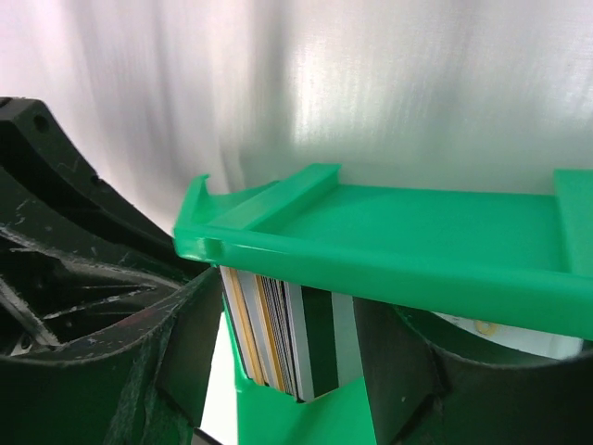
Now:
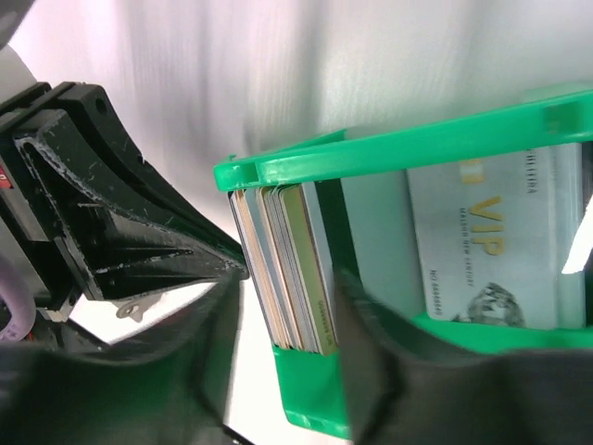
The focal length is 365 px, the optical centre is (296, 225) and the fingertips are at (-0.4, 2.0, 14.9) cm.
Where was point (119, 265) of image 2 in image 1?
[72, 308]
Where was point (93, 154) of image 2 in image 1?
[22, 190]
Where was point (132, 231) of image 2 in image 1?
[82, 270]
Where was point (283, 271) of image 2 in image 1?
[267, 325]
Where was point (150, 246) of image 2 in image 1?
[107, 283]
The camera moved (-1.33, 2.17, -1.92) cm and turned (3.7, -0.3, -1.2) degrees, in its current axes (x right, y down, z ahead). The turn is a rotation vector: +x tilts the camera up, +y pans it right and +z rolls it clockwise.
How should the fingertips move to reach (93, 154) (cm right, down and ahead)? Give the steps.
Match in image 1: (22, 190)
Lens distortion: small
Without the rotation = (22, 190) rotated by (-3.7, 0.3, 1.2) degrees = (27, 208)
Shift in x = 27 - 93 = -66 px
Pixels from centre = 27 - 296 = -269 px
Depth = (focal length * move right - pixels from centre * move ahead) / shift = (365 * (-1.33) - (-269) * (-1.92)) / (-66) = (-485.45 - 516.48) / (-66) = -1001.93 / (-66) = 15.2 cm
Right of the camera: about -8.6 cm
Down from the camera: about -3.0 cm
Offset = (right, down, depth) - fingertips = (-8.6, -3.0, 15.2) - (-0.4, 2.0, 14.9) = (-8.2, -5.0, 0.3) cm
If I closed now, would that point be between the fingertips? no
